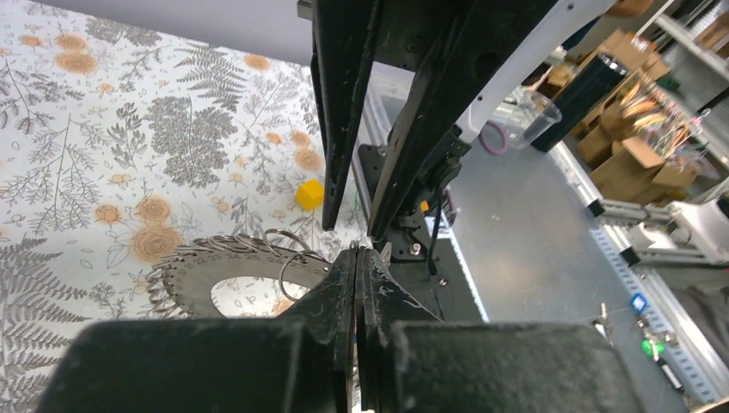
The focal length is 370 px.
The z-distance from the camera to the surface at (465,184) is 617mm.
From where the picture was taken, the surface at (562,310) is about 522mm away.
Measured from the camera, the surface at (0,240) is 304mm away.
